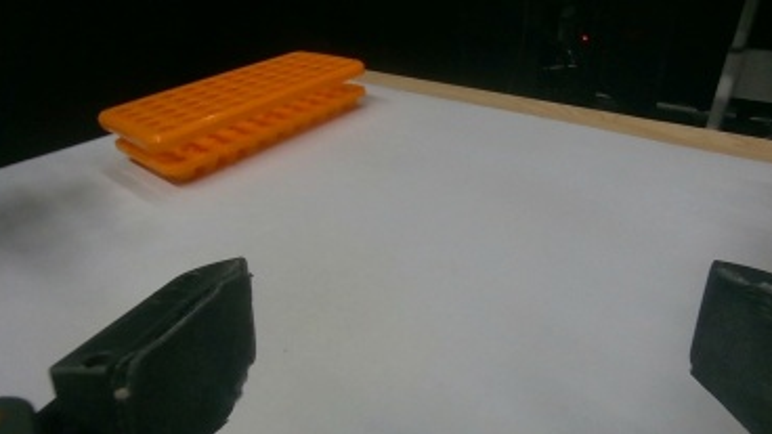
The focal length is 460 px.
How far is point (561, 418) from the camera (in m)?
0.191
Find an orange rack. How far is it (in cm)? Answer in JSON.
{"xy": [210, 120], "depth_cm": 39.6}
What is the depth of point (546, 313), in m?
0.241
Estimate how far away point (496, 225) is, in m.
0.310
